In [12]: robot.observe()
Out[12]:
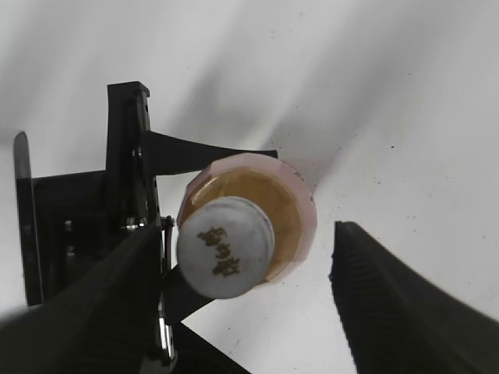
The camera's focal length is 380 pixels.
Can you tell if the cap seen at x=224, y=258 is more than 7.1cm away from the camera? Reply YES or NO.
YES
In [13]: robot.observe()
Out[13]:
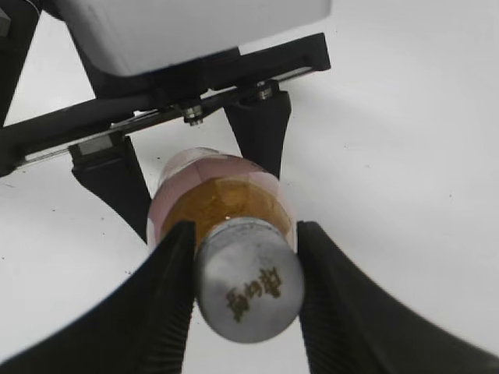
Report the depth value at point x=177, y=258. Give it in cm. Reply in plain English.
The camera's distance to point x=177, y=258 comes out to 9.5cm.
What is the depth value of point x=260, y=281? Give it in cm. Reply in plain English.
By my estimate, point x=260, y=281 is 9.7cm from the camera.
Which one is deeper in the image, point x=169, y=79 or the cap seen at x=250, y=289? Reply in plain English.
Of the pair the cap seen at x=250, y=289 and point x=169, y=79, the one farther out is point x=169, y=79.
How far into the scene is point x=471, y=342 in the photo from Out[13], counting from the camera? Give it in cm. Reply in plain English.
The depth of point x=471, y=342 in the photo from Out[13] is 38.1cm.
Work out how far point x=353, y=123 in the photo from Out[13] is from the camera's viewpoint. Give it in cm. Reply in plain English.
The depth of point x=353, y=123 in the photo from Out[13] is 34.4cm.
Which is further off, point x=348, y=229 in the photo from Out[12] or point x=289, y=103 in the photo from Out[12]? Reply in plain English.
Measured from the camera, the farther of point x=348, y=229 in the photo from Out[12] and point x=289, y=103 in the photo from Out[12] is point x=289, y=103 in the photo from Out[12].
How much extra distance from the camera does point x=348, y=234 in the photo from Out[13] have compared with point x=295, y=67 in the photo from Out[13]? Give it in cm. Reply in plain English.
Depth-wise, point x=348, y=234 in the photo from Out[13] exceeds point x=295, y=67 in the photo from Out[13] by 15.4cm.
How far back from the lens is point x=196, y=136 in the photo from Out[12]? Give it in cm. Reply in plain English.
Point x=196, y=136 in the photo from Out[12] lies at roughly 34.4cm from the camera.
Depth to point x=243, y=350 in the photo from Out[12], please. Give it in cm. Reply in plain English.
From the lens, point x=243, y=350 in the photo from Out[12] is about 34.8cm away.
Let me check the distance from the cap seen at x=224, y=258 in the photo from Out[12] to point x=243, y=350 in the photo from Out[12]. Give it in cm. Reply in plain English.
The actual distance between the cap seen at x=224, y=258 in the photo from Out[12] and point x=243, y=350 in the photo from Out[12] is close to 27.3cm.
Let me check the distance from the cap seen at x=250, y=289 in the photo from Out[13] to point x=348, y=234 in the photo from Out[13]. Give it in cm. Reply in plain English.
The distance from the cap seen at x=250, y=289 in the photo from Out[13] to point x=348, y=234 in the photo from Out[13] is 26.7cm.
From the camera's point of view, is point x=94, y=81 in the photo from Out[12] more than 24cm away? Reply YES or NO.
YES
